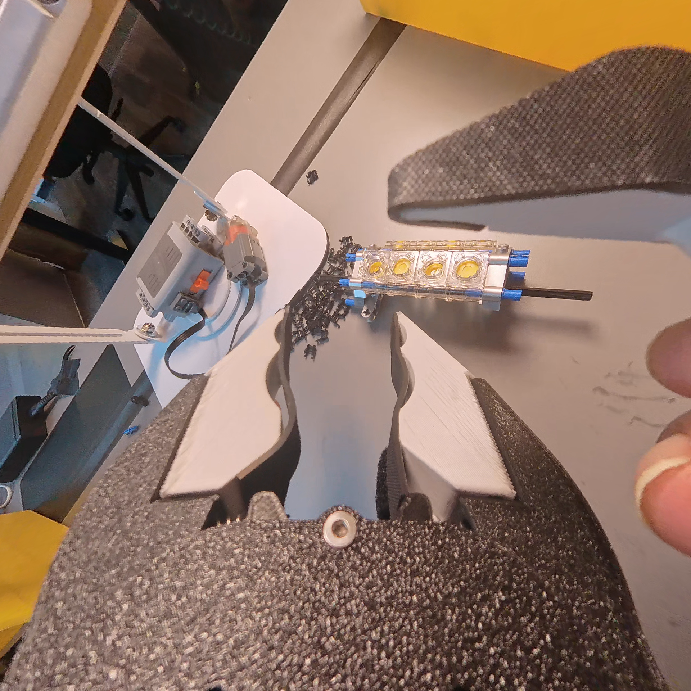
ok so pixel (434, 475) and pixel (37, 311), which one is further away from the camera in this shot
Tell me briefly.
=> Ranking pixel (434, 475) and pixel (37, 311) by depth, the farther comes out as pixel (37, 311).
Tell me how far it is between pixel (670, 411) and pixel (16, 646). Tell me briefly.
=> Measured point to point, pixel (670, 411) and pixel (16, 646) are 608 mm apart.
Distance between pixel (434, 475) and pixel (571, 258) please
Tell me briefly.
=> Pixel (571, 258) lies at a distance from pixel (434, 475) of about 153 mm.
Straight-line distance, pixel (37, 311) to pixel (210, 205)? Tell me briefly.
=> Measured in 3D, the distance from pixel (37, 311) to pixel (210, 205) is 2091 mm.
